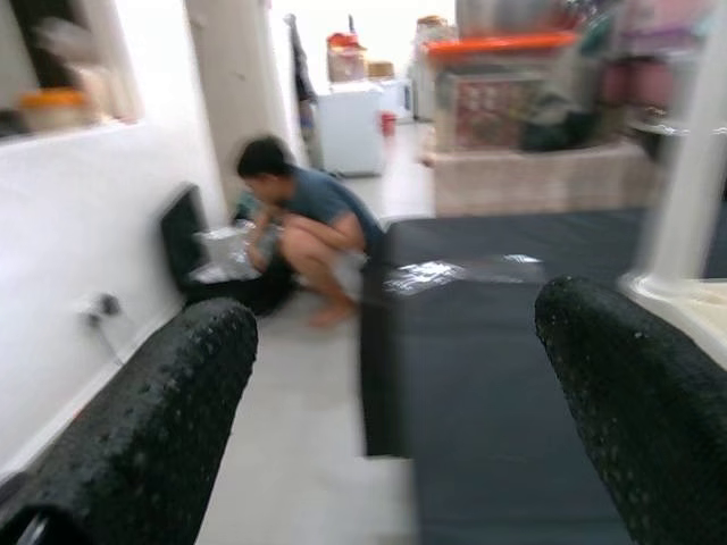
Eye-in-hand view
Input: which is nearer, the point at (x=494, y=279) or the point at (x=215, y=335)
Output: The point at (x=215, y=335)
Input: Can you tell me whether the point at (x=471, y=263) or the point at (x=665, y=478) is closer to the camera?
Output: The point at (x=665, y=478)
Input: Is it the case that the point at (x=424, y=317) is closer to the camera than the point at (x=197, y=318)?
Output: No
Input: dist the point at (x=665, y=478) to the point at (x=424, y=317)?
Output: 41.5 cm
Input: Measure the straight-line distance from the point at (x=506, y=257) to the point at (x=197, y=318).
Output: 56.7 cm
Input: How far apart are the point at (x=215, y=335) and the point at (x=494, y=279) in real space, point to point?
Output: 49.7 cm
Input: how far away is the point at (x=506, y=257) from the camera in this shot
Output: 60.9 cm
